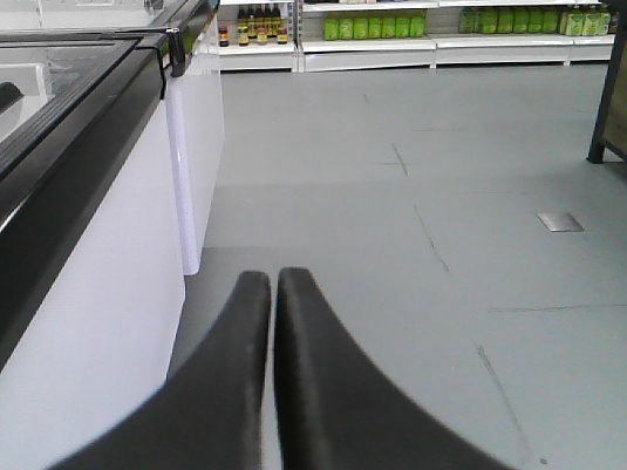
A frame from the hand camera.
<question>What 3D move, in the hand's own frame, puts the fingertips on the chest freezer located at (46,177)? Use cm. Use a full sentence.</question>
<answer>Using the gripper's own axes, the move from the fingertips to the chest freezer located at (46,177) is 17.1 cm to the left, 10.2 cm down and 31.0 cm forward.</answer>
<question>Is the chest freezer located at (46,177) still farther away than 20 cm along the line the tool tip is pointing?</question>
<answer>Yes</answer>
